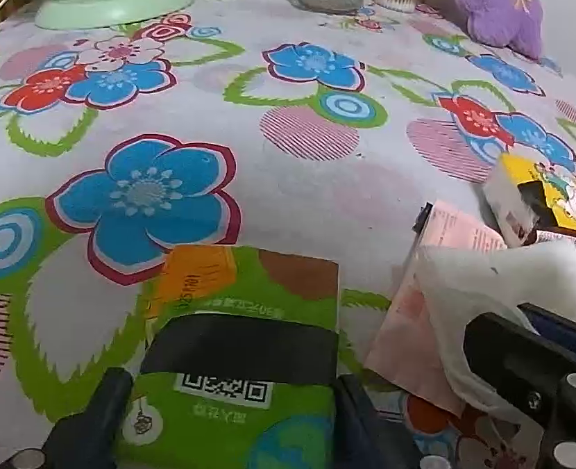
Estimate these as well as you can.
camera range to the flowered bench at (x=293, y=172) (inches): 7.8
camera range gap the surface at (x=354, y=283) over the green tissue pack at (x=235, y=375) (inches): 2.3
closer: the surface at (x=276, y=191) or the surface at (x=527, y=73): surface at (x=276, y=191)
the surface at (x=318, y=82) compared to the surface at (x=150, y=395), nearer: surface at (x=150, y=395)
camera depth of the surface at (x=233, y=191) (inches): 7.3
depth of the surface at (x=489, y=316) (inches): 4.4
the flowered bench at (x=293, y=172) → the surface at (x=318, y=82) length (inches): 4.3
